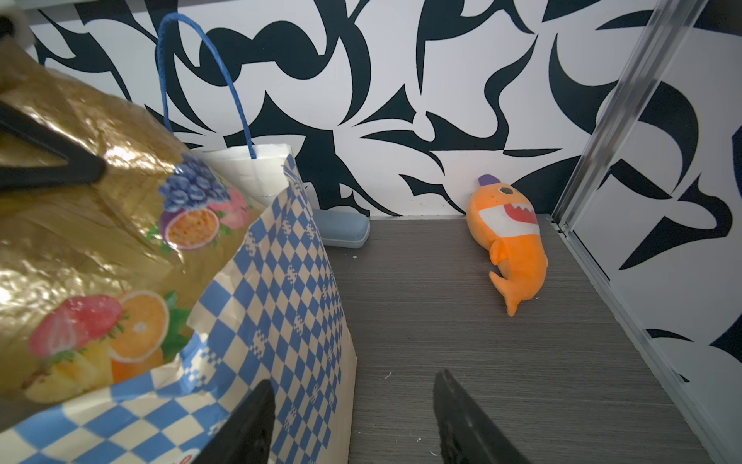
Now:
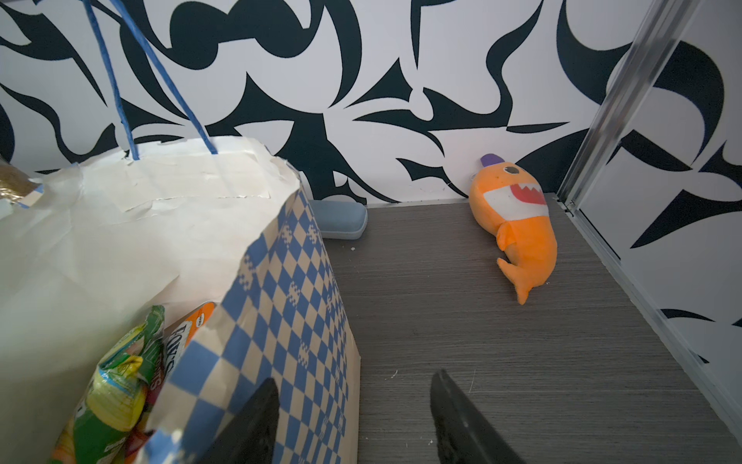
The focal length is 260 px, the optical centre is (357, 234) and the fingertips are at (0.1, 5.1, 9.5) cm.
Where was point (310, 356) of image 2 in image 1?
[305, 328]
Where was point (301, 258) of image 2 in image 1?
[299, 248]
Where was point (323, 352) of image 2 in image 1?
[317, 329]
